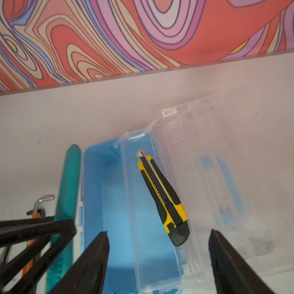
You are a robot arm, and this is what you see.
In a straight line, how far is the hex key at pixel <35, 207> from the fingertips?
409 millimetres
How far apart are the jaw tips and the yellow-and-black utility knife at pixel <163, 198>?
172 millimetres
